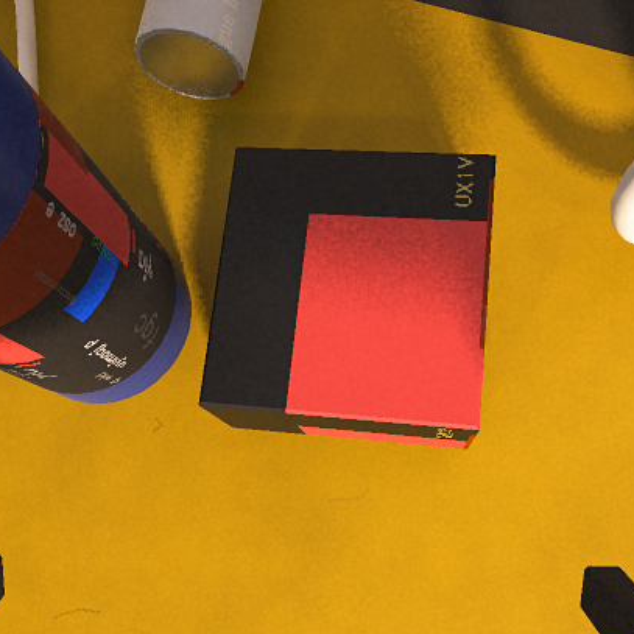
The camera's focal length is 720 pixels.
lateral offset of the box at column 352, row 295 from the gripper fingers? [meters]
I'd say 0.013 metres right.
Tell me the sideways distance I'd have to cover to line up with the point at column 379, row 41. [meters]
Around 0.026 metres right.
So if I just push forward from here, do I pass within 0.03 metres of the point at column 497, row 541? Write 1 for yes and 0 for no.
0
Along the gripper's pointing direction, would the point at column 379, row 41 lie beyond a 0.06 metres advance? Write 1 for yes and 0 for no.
1
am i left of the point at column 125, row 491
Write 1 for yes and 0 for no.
0
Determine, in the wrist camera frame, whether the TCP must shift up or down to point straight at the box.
Needs to go up.
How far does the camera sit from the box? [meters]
Maybe 0.170 metres.
